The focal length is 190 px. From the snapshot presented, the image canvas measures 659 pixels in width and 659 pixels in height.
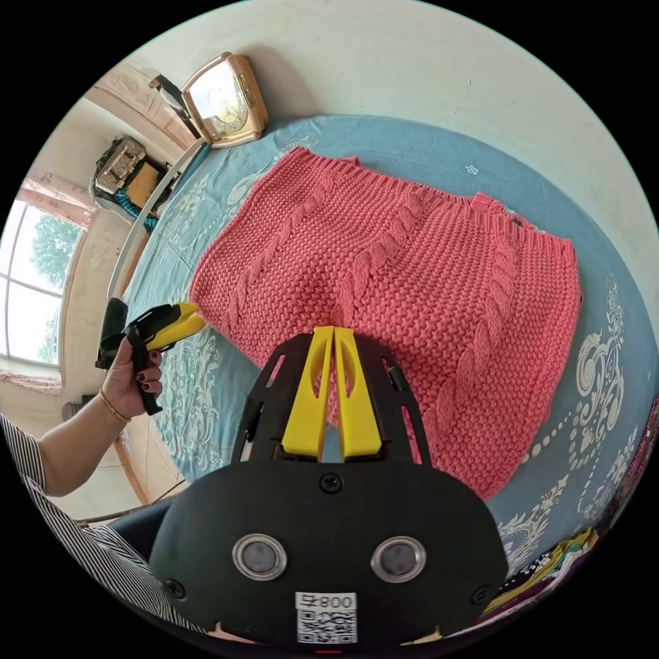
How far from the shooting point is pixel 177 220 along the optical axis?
0.482 metres

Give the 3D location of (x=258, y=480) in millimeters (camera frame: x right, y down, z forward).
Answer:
(-22, 42, 43)

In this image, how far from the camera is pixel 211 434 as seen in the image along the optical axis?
0.316 meters

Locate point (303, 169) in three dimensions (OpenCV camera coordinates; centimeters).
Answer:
(-5.1, -28.0, 25.4)

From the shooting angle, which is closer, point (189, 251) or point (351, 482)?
point (351, 482)

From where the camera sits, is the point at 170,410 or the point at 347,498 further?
the point at 170,410

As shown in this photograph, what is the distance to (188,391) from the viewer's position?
345mm

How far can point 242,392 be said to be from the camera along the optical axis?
303 millimetres

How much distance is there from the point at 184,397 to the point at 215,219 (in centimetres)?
44.7

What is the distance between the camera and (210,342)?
33.7 cm

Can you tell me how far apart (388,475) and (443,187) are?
14.65 inches

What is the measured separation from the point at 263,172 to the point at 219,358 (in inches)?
17.80

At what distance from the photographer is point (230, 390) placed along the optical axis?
1.021 feet

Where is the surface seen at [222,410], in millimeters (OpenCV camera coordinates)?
(-210, 144, 313)

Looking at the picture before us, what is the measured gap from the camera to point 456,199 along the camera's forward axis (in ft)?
0.692

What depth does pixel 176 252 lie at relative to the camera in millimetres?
442

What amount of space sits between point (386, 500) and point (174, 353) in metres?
0.528

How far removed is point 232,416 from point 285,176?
0.431 metres

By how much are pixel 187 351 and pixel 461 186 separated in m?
0.624

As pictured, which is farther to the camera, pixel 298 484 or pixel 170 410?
pixel 170 410

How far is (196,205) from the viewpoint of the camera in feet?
1.462
